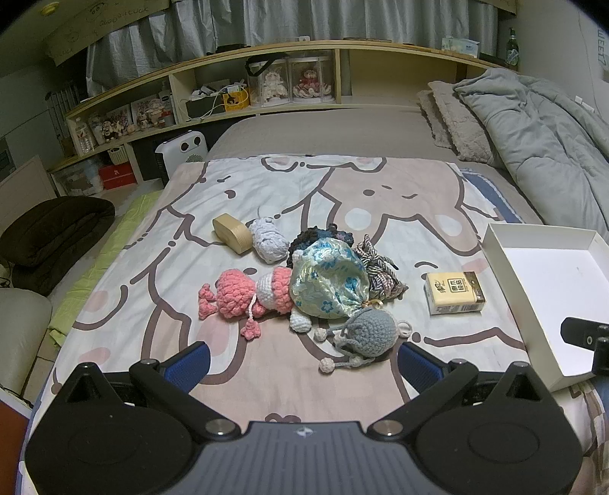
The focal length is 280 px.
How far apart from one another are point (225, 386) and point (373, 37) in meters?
1.607

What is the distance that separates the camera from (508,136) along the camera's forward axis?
1.873ft

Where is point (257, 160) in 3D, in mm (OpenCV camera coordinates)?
(-116, -250, 643)

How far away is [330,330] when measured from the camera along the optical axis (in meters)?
0.285

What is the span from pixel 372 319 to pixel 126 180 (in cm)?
171.9

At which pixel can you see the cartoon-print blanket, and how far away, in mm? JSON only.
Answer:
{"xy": [267, 190], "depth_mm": 534}

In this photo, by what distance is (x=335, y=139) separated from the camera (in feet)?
2.615

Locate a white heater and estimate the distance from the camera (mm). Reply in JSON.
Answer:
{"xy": [182, 152], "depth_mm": 1055}

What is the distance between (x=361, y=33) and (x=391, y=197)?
123.1cm

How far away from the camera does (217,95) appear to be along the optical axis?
3.642ft

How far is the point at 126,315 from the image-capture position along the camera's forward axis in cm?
30.1

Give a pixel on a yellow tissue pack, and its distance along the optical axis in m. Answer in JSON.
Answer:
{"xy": [455, 293], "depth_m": 0.302}

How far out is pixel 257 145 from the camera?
794 millimetres

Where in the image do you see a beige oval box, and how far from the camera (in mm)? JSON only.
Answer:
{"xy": [231, 232], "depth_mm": 380}

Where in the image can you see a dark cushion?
(57,232)

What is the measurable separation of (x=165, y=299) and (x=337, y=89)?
1.092 m

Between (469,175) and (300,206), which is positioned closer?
(300,206)

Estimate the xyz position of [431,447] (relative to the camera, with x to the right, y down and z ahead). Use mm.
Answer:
(27, 39, 47)

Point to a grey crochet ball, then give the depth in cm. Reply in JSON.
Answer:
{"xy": [369, 331], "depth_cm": 25.8}

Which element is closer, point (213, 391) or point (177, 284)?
point (213, 391)

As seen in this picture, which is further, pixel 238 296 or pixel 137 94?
pixel 137 94

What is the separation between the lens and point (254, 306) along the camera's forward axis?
0.988ft

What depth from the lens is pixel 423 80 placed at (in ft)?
3.739
